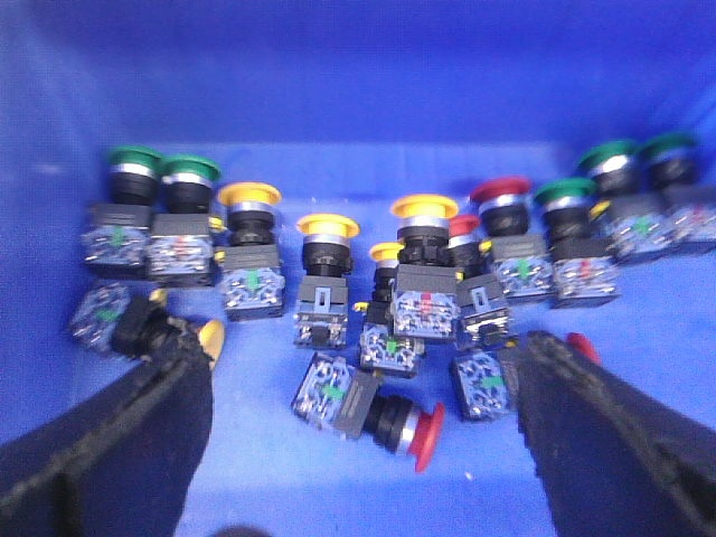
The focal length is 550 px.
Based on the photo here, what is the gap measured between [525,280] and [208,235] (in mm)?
188

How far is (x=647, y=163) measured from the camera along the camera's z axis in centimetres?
37.0

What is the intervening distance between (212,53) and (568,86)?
0.210 meters

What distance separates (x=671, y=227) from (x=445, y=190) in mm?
140

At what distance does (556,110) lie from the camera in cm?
35.5

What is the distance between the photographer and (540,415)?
0.103 meters

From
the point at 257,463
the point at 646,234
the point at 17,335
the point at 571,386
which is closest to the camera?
the point at 571,386

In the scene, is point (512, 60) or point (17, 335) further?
point (512, 60)

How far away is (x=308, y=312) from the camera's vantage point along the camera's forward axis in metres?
0.303

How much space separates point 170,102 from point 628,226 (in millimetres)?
289

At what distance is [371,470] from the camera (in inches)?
11.89

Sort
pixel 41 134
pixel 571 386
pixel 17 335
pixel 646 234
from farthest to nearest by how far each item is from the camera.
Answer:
1. pixel 646 234
2. pixel 41 134
3. pixel 17 335
4. pixel 571 386

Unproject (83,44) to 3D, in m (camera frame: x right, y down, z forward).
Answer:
(-0.143, -0.103, 0.286)

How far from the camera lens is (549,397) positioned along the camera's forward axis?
0.322 ft

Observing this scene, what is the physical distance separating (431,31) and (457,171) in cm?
11.2

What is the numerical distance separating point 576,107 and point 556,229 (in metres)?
0.081

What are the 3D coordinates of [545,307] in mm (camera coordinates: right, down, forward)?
(117, 40, 346)

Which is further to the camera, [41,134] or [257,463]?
[257,463]

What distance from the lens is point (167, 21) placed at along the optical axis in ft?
0.911

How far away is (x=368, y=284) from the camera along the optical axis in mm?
343

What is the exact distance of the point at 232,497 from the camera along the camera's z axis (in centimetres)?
29.3

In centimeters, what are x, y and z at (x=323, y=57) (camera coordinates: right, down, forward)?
(-1.9, -10.3, 30.4)
